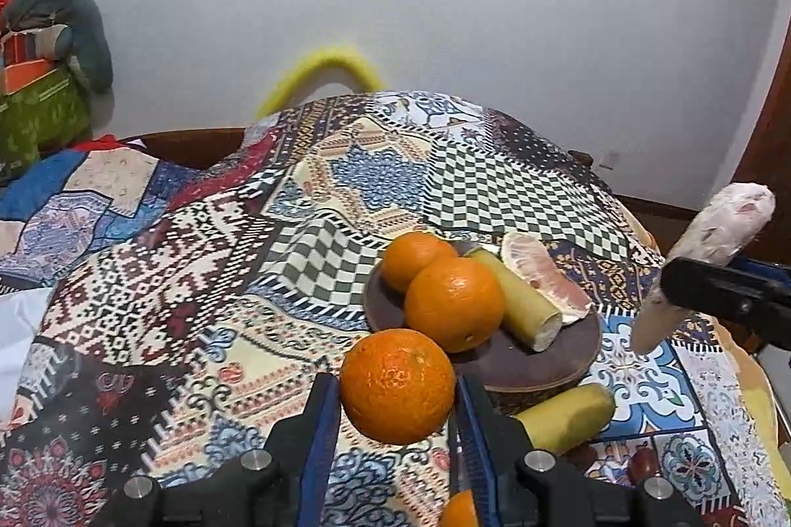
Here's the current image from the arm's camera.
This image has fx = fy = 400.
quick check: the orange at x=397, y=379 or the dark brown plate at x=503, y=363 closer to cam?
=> orange
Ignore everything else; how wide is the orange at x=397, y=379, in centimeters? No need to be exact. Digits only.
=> 3
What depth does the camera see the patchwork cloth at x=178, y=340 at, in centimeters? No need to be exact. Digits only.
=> 25
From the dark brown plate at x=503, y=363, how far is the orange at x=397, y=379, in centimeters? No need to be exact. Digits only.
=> 19
